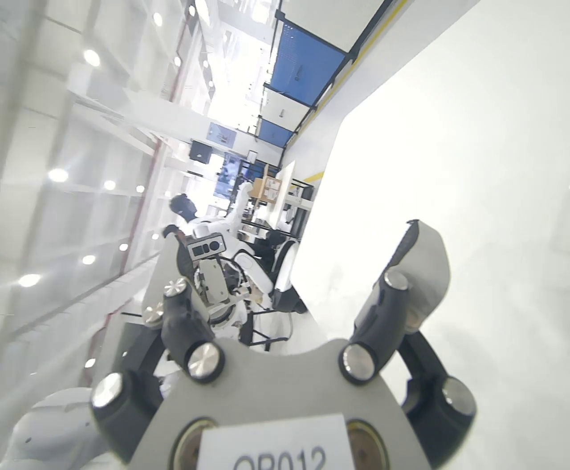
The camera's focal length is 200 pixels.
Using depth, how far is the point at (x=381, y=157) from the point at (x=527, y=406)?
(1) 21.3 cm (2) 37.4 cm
2
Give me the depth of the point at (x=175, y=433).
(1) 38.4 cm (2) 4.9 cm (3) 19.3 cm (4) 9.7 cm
2
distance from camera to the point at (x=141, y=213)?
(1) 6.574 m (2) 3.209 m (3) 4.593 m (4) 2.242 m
3
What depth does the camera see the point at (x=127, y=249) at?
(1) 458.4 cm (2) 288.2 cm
1
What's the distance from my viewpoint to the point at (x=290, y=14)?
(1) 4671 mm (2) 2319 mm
2
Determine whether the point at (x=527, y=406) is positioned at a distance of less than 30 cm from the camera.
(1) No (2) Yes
2
